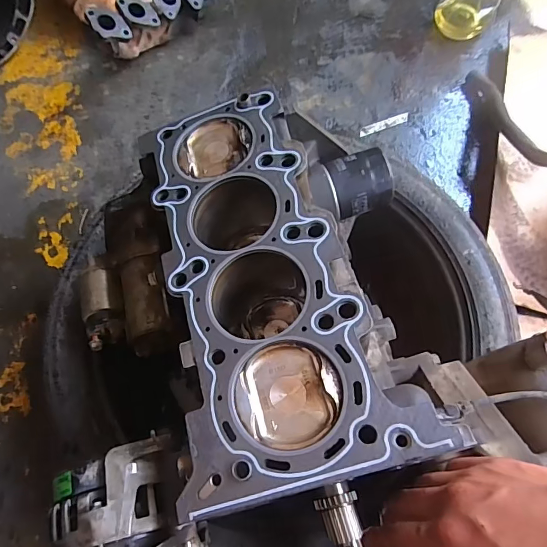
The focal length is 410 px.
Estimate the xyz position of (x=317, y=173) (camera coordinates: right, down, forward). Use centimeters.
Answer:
(4.7, -10.8, 47.0)

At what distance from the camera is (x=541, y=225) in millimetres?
737

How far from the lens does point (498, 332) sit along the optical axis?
0.544 meters

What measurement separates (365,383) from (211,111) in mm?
300

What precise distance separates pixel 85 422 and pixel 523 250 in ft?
2.382

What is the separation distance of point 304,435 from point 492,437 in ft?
0.673

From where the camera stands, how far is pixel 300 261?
1.047ft

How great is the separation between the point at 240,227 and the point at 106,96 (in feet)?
2.049

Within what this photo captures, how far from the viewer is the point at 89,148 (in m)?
0.822

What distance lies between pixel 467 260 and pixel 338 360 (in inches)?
15.09

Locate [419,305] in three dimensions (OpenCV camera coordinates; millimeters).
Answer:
(215, 50, 630)

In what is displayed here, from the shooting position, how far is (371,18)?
0.965 metres

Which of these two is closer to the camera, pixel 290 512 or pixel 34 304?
pixel 290 512

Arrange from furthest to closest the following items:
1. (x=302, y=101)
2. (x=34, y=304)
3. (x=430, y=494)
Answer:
(x=302, y=101) → (x=34, y=304) → (x=430, y=494)

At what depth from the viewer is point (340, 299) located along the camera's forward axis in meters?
0.298

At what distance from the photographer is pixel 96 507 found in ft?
1.014

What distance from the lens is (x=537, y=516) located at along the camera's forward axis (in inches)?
8.70

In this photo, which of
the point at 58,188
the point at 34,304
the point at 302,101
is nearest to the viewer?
the point at 34,304

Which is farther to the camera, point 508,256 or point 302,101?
point 302,101

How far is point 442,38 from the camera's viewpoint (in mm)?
948

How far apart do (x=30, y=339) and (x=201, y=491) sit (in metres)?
0.561

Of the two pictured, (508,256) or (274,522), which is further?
(508,256)

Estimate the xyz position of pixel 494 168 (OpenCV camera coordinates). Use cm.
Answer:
(38.0, -17.9, 76.7)
